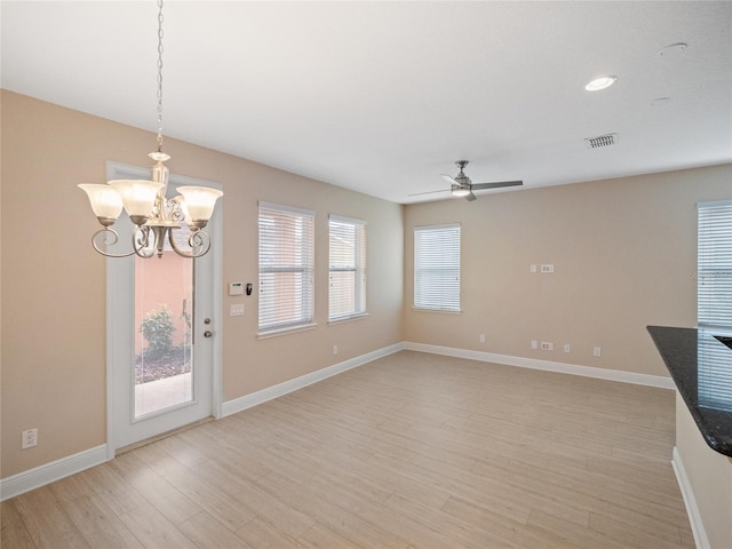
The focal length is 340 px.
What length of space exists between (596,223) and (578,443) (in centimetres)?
319

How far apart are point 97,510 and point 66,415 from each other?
0.81m

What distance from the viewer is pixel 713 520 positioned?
5.44 ft

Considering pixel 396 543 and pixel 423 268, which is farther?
pixel 423 268

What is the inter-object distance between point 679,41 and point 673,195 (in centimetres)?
337

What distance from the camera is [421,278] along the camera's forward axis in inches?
259

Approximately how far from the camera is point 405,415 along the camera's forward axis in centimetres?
368

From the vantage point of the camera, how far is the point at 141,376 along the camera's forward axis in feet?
10.1

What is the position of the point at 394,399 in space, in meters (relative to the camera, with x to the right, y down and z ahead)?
(0.34, 1.51, 4.12)

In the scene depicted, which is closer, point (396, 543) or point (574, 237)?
point (396, 543)

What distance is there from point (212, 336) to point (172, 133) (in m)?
2.01

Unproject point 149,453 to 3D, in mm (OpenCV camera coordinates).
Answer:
(-1854, 1531, 2916)

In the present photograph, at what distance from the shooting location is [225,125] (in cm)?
295

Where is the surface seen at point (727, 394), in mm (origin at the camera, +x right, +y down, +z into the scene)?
(1373, 453, 1293)

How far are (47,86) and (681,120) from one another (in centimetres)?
481

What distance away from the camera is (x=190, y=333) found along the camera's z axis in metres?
3.45

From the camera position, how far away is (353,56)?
6.52 ft

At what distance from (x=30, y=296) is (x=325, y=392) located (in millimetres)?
2999

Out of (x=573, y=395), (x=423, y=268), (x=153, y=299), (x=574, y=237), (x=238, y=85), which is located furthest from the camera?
(x=423, y=268)

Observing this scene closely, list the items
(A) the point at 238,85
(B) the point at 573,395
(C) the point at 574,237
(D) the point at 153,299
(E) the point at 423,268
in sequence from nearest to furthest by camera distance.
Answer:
(A) the point at 238,85 < (D) the point at 153,299 < (B) the point at 573,395 < (C) the point at 574,237 < (E) the point at 423,268

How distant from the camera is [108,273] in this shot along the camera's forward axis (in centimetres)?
282

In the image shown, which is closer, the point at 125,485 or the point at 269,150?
the point at 125,485

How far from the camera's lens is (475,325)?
590cm
